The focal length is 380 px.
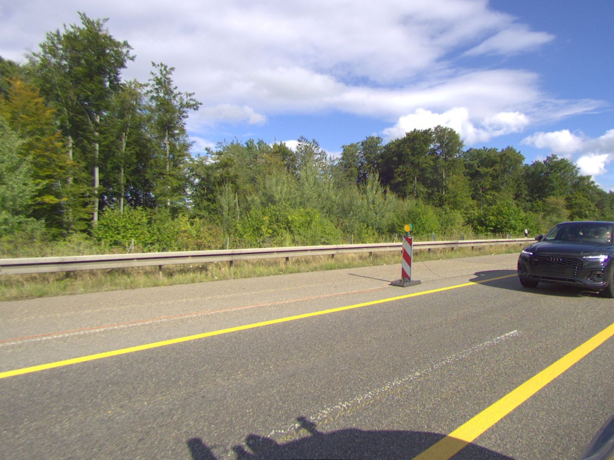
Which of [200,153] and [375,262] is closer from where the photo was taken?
[375,262]

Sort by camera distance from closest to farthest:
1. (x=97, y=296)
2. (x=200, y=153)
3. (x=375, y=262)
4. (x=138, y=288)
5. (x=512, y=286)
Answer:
(x=97, y=296) < (x=138, y=288) < (x=512, y=286) < (x=375, y=262) < (x=200, y=153)

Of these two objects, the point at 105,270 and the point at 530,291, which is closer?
the point at 530,291

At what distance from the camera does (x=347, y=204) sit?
1350 inches

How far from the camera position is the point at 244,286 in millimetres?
8753

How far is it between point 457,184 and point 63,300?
7036 centimetres

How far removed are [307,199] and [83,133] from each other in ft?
107

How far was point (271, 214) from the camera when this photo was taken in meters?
27.4

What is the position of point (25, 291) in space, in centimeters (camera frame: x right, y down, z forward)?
(-563, 118, 783)

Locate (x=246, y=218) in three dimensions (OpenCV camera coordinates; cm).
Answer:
(-439, -84, 2819)

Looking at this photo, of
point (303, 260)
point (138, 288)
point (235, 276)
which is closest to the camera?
point (138, 288)

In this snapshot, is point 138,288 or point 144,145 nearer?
point 138,288

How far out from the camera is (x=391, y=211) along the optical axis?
3668 cm

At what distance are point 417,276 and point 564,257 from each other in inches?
130

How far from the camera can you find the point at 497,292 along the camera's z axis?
826cm

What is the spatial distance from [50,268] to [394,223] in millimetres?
28092

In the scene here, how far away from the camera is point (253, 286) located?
8.80 metres

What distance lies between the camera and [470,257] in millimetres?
16749

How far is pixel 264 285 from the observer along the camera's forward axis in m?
8.99

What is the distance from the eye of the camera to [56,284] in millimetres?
8312

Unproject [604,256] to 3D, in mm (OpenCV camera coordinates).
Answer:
(6308, 535, 7884)

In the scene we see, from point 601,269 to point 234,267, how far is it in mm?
8762

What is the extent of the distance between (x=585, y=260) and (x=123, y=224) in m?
19.7
